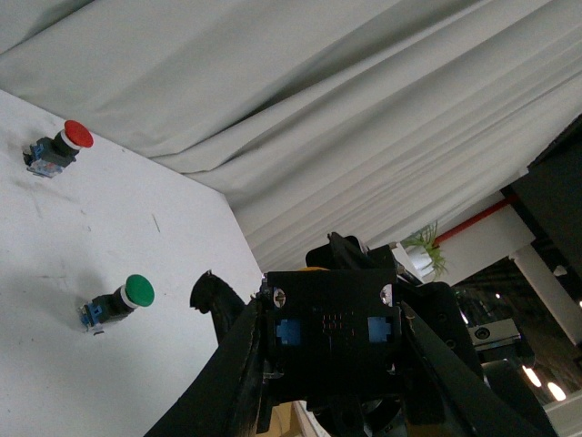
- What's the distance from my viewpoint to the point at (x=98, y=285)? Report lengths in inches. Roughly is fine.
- 17 in
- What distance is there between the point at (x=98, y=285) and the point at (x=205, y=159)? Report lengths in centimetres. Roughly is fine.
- 40 cm
